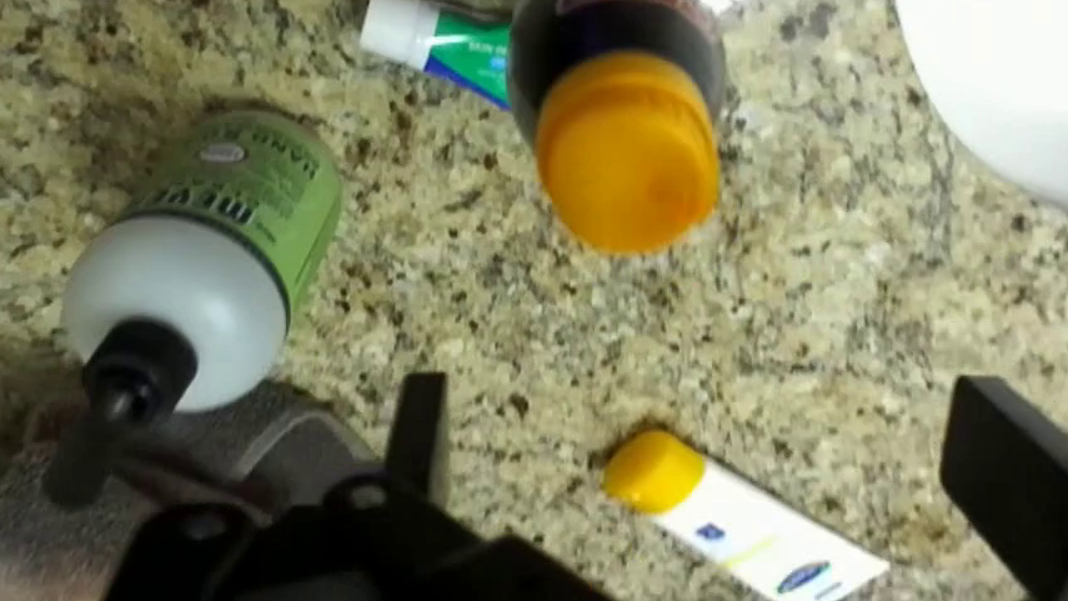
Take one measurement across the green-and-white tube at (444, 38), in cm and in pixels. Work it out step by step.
Actual span: about 2.6 cm
Edge pixels: (430, 75), (457, 7)
Apparent span = sqrt((457 - 430)^2 + (75 - 7)^2) = 73 px
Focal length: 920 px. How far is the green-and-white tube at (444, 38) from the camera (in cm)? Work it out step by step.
Distance from the camera = focal length * actual span / apparent span = 920 * 2.6 / 73 = 32.8 cm
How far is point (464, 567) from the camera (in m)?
0.09
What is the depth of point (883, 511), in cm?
46.9
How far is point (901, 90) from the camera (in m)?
0.35
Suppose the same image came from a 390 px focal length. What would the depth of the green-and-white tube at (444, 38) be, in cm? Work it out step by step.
Distance from the camera = focal length * actual span / apparent span = 390 * 2.6 / 73 = 13.9 cm
